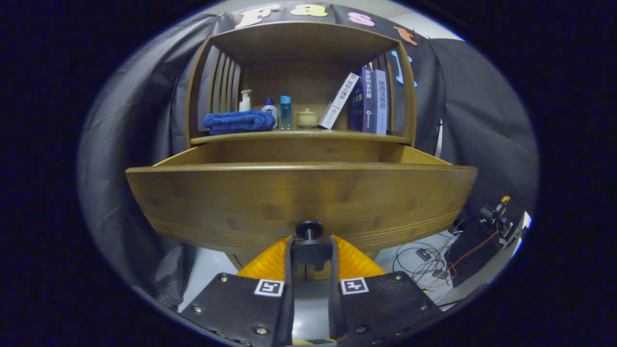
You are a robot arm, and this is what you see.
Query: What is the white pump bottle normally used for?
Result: Dispensing liquid, such as soap or lotion
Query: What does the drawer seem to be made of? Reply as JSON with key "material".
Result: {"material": "wood"}
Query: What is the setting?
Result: An indoor workspace with dark sheeting hung around a piece of wooden furniture.
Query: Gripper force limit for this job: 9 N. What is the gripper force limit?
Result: 9 N
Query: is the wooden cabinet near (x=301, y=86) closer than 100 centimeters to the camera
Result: yes
